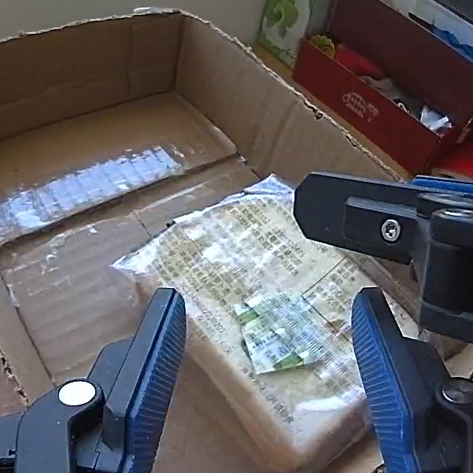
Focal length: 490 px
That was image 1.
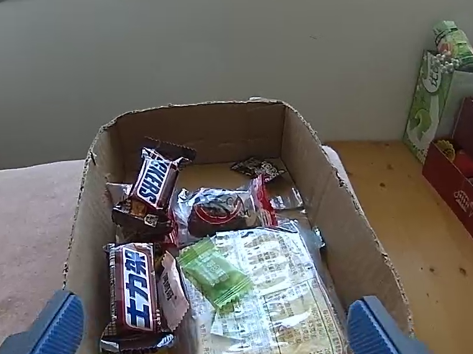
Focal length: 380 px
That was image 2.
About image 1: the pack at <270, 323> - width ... 2.9 centimetres
